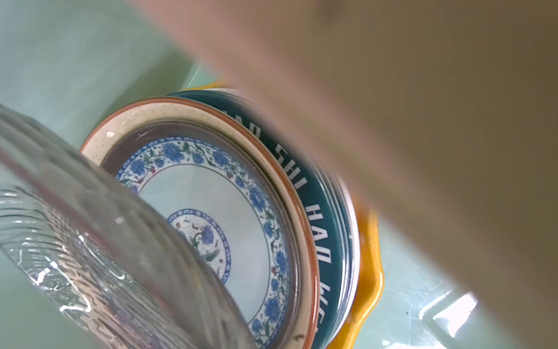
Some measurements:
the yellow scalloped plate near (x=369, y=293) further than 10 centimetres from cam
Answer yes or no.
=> yes
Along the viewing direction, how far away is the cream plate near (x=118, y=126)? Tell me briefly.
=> Roughly 18.5 centimetres.
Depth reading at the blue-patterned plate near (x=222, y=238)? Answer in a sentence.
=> The camera is 19.2 centimetres from the blue-patterned plate near (x=222, y=238).
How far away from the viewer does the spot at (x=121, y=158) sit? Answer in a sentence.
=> That's 19.7 centimetres.
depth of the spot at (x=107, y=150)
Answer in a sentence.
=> The depth is 19.4 centimetres.
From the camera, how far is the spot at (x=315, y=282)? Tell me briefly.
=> Somewhere near 15.4 centimetres.
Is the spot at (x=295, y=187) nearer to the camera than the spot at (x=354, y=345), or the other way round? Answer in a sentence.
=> I'd say the spot at (x=295, y=187).
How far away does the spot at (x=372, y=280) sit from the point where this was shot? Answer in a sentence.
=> It's roughly 18.2 centimetres from the lens.
